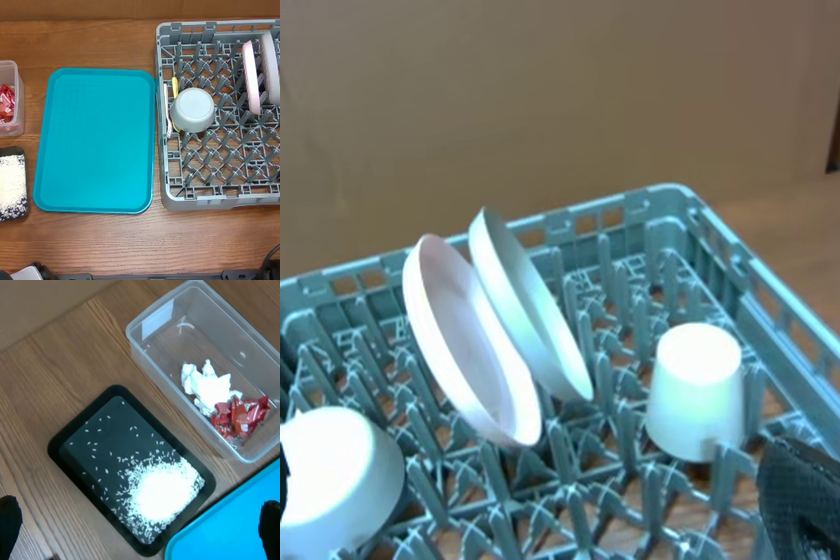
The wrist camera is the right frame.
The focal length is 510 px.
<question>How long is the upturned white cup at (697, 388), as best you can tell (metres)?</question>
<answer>about 0.106 meters</answer>
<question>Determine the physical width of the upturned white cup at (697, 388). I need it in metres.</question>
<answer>about 0.066 meters</answer>
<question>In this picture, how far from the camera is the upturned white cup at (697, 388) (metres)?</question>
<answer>about 0.347 meters</answer>
